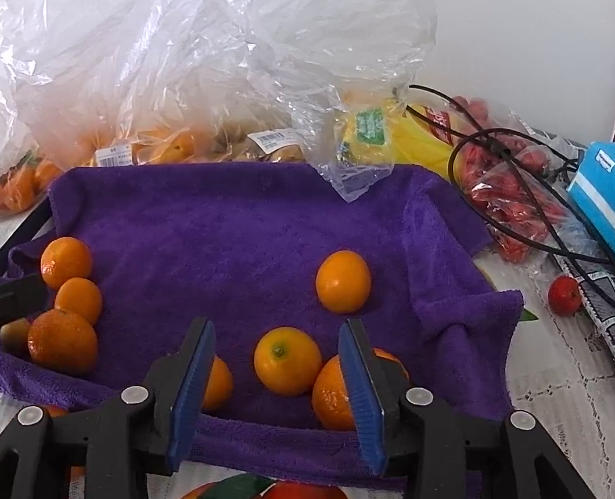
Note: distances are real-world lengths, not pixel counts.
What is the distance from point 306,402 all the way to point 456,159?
0.218m

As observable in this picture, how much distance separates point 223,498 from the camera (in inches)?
5.26

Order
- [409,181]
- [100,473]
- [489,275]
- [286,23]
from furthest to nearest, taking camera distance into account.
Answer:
[409,181] → [489,275] → [286,23] → [100,473]

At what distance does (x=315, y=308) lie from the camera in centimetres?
21.2

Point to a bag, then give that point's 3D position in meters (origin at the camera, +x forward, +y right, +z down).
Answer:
(509, 202), at (0.239, 0.153, -0.034)

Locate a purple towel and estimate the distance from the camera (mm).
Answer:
[224, 237], 263 mm

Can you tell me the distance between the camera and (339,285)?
19.6 centimetres

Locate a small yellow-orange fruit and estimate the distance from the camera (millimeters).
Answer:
[287, 360], 154 millimeters

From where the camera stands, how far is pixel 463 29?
0.316 metres

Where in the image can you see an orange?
[337,393]

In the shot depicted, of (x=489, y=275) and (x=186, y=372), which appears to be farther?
(x=489, y=275)

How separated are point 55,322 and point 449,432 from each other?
0.620ft

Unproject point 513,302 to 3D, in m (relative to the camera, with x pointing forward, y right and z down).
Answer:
(0.153, 0.101, 0.026)

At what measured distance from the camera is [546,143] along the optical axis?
302mm

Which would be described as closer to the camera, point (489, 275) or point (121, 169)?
point (489, 275)

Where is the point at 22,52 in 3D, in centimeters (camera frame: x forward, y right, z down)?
(10.8, -13.2, -9.3)

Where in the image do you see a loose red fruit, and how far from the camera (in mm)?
(565,295), 192 mm

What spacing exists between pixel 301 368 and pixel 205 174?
0.192m

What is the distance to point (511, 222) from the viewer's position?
233 mm

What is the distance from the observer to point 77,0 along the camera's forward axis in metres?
0.162

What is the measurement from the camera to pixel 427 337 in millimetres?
174

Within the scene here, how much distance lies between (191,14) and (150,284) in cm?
18.9
